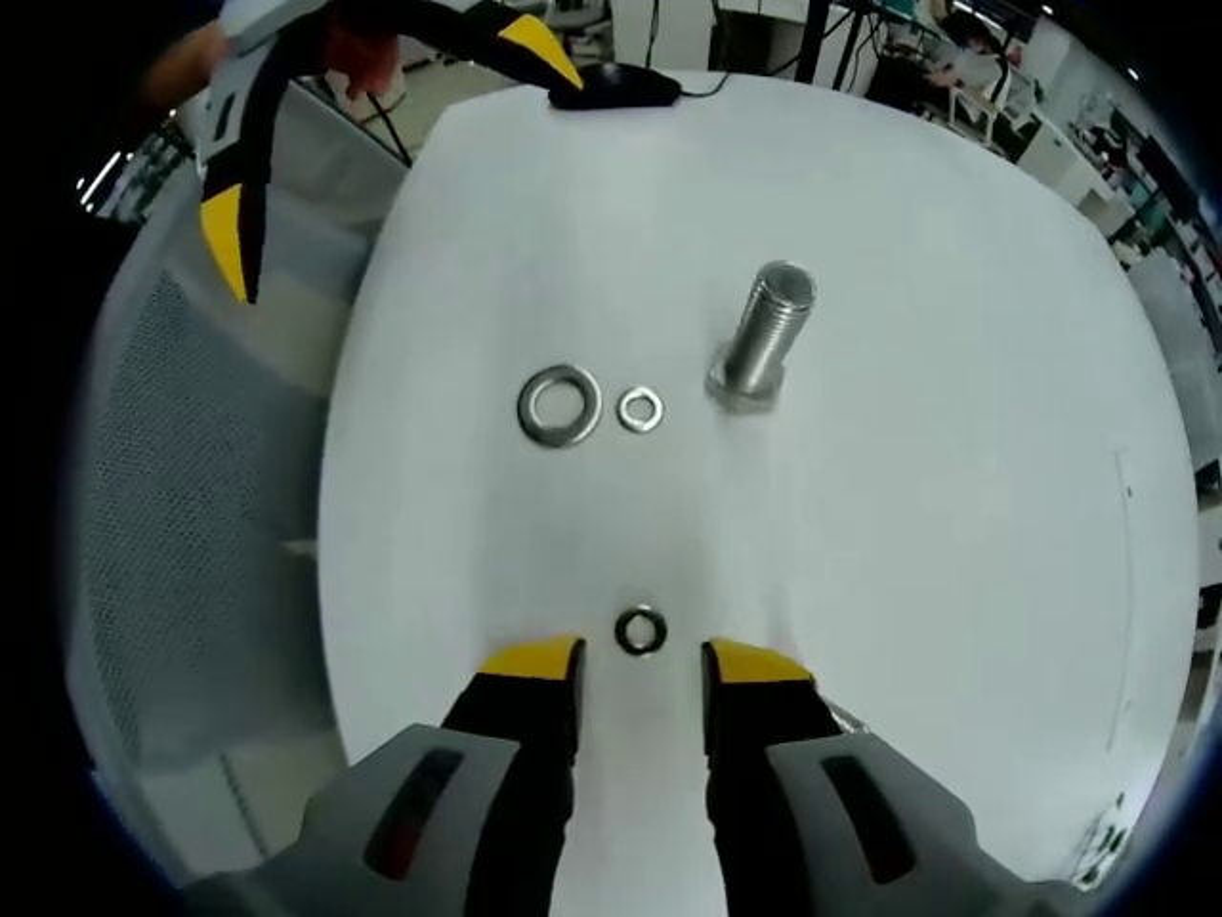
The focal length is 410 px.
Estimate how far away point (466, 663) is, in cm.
14.0
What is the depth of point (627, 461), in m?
0.158
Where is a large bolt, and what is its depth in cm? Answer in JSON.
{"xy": [745, 381], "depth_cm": 14.5}
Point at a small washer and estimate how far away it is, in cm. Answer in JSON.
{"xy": [642, 392], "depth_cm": 16.6}
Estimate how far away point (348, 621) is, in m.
0.146
